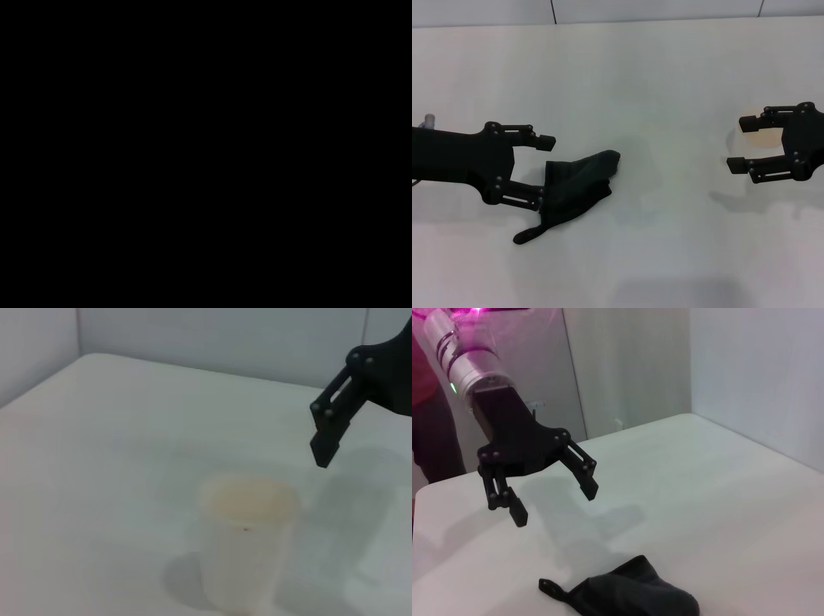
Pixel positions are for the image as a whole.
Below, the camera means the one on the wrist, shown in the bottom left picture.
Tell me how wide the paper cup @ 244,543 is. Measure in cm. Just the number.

5.8

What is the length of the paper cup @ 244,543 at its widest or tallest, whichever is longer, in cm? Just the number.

9.8

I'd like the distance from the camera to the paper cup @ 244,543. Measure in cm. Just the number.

42.7

